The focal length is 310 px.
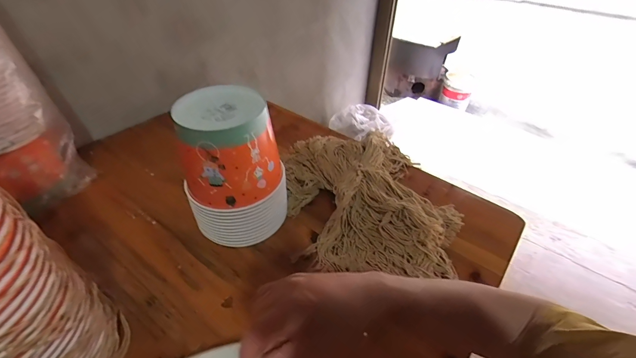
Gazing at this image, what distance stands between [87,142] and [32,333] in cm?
58.6

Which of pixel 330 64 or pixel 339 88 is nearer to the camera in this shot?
pixel 330 64

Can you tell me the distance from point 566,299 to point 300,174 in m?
1.20

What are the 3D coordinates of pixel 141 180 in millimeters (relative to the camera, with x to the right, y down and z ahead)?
(-361, 3, 641)

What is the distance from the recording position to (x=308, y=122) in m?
0.83

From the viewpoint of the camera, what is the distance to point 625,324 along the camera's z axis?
44.97 inches

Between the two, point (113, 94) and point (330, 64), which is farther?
point (330, 64)

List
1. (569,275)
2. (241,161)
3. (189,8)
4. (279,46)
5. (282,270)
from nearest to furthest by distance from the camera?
1. (241,161)
2. (282,270)
3. (189,8)
4. (279,46)
5. (569,275)

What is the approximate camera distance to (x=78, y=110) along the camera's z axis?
2.226 ft

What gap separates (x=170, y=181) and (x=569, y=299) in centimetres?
143.3

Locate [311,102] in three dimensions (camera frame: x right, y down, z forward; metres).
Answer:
(-0.028, -0.338, 1.387)

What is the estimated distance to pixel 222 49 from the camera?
0.96 meters

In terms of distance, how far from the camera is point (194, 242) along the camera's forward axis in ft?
1.75

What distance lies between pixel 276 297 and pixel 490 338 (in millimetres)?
230

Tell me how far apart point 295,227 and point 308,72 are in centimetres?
88.5

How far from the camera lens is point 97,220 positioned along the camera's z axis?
0.56 metres

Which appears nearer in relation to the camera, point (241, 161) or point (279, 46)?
point (241, 161)

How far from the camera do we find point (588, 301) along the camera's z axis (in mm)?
1181

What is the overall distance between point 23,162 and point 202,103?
0.34 m

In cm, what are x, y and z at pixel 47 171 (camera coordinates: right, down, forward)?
(-48.0, -1.4, 55.7)

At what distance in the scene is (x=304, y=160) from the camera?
659 mm

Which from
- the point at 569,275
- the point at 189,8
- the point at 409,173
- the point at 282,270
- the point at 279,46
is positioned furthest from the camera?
the point at 569,275

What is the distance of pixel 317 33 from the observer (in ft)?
3.79
